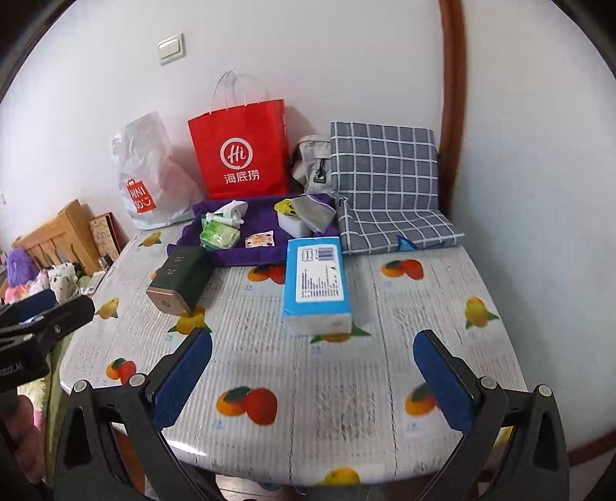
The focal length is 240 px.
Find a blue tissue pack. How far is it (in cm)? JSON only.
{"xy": [317, 283], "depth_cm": 33.4}
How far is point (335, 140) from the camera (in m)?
0.481
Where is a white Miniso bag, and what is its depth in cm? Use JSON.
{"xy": [146, 181], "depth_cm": 46.1}
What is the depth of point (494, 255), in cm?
48.9
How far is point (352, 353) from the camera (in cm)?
31.0
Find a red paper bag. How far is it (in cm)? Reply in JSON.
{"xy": [241, 150], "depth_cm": 52.0}
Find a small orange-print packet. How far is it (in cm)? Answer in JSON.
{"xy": [260, 240], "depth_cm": 50.1}
